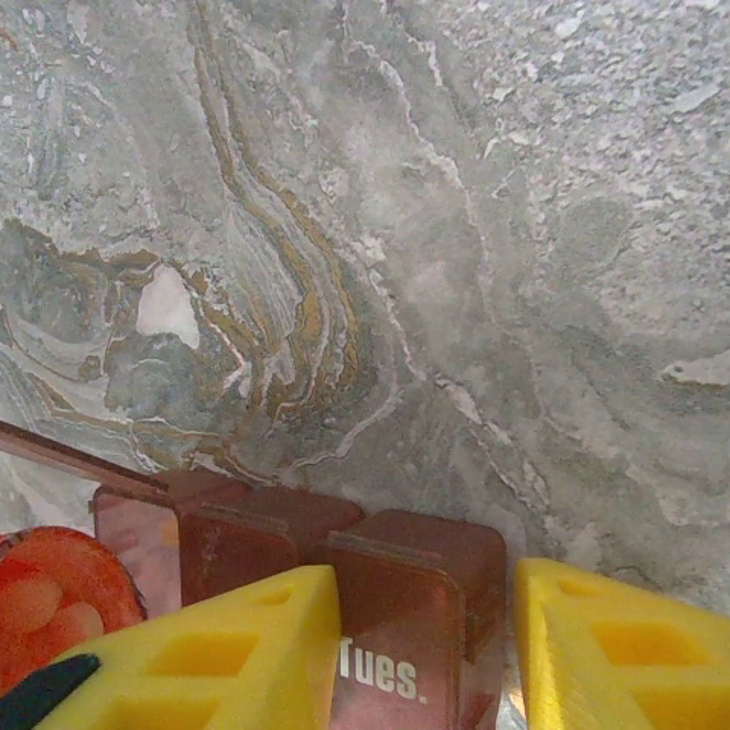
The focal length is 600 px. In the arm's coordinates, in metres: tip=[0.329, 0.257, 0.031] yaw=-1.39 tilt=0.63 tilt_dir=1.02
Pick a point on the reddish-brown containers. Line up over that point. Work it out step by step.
Reddish-brown containers: pixel (418, 578)
Where the gripper would land: (427, 590)
Gap right in the image ≈ 0.001 m
Gap up in the image ≈ 0.004 m
Image right, in the arm's axes = (cos(yaw), sin(yaw)) = (cos(-1.39), sin(-1.39)) = (0.180, -0.984)
Image up, in the arm's axes = (-sin(yaw), cos(yaw)) = (0.984, 0.180)
Move = gap right × image right + gap up × image up = 0.001 × (0.180, -0.984) + 0.004 × (0.984, 0.180) = (0.004, 0.000) m
New position = tip + move = (0.329, 0.257) + (0.004, 0.000) = (0.333, 0.257) m
Length of the move = √(0.004² + 0.000²) = 0.004 m
Lined up before the move (within 0.02 m)? 0.004 < 0.02, so yes
